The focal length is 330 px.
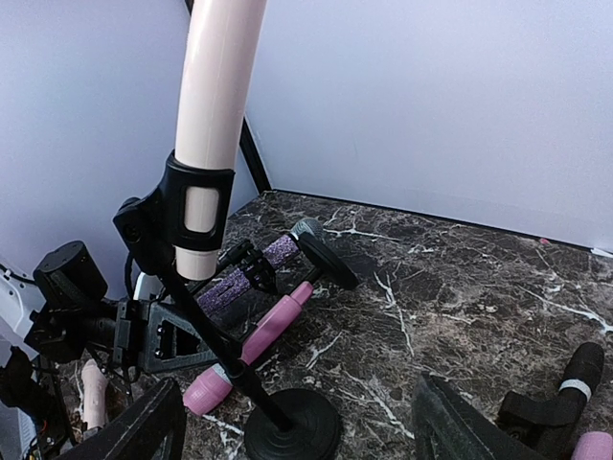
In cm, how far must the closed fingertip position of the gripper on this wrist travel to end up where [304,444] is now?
26.9

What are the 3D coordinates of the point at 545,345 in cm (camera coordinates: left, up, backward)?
(-29.9, -13.8, -30.1)

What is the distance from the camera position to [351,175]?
0.708m

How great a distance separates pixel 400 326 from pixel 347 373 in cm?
9.6

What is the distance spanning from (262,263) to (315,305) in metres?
0.103

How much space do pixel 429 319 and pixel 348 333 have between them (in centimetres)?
11.2

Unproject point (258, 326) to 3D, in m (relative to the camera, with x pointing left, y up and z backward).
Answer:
(0.052, -0.125, -0.416)

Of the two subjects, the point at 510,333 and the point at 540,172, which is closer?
the point at 510,333

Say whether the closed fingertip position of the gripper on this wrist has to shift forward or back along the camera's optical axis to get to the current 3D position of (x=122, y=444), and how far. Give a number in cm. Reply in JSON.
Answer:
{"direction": "back", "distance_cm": 3.7}

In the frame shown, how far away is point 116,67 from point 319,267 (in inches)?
24.49

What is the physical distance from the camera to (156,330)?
0.265 metres

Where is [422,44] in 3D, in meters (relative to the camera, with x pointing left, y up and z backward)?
(-0.196, 0.291, -0.432)

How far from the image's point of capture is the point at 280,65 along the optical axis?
65.4 centimetres

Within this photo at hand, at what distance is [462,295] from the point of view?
414mm

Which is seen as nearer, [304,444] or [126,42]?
[304,444]

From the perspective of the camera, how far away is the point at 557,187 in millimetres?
400

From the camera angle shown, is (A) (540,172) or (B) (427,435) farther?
(A) (540,172)

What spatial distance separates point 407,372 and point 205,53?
14.71 inches

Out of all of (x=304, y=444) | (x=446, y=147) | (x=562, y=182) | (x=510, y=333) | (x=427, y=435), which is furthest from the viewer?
(x=446, y=147)

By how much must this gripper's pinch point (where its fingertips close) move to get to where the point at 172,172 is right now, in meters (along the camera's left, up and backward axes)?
(0.059, 0.080, -0.053)

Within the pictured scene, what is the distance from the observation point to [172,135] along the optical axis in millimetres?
743

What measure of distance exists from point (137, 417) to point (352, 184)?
0.688m

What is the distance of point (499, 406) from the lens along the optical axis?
0.270m

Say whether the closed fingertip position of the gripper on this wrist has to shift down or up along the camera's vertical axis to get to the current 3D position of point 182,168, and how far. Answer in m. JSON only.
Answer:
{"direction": "up", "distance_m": 0.081}

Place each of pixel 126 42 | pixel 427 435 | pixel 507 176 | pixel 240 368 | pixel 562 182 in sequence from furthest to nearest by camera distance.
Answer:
pixel 126 42
pixel 507 176
pixel 562 182
pixel 240 368
pixel 427 435

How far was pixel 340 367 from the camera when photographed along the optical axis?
386mm

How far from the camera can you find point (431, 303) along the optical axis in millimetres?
424
